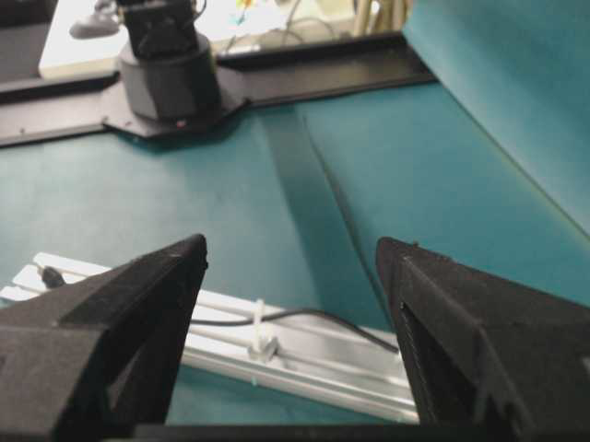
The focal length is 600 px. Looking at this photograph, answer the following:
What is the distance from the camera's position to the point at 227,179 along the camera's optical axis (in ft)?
2.266

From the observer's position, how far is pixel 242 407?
46.3 centimetres

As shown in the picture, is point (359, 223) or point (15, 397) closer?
point (15, 397)

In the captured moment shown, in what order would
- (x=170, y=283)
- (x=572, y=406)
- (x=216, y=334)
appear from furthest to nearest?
(x=216, y=334) → (x=170, y=283) → (x=572, y=406)

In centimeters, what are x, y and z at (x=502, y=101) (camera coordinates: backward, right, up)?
(-74.5, 26.5, 15.8)

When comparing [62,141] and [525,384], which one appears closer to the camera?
[525,384]

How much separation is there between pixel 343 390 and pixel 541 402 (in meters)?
0.396

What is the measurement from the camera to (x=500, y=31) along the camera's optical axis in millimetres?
750

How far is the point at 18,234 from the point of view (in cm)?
63.7

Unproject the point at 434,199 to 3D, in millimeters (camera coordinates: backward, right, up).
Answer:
(-649, 157, 32)

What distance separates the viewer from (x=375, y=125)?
766 mm

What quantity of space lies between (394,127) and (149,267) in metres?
0.677

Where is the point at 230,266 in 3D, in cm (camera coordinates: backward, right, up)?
(-57.8, -5.5, -3.5)

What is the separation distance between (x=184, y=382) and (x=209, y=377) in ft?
0.066

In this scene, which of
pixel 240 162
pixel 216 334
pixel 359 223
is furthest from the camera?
pixel 240 162

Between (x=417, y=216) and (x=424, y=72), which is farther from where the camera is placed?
(x=424, y=72)

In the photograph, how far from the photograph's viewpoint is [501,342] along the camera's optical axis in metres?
0.082

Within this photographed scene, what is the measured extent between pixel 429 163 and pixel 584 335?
2.083 feet

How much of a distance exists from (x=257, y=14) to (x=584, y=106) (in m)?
0.700

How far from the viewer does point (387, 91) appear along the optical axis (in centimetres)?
83.1

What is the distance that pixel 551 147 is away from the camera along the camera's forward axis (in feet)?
2.205

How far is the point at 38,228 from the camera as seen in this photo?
2.107 ft

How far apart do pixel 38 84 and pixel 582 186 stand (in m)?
0.726
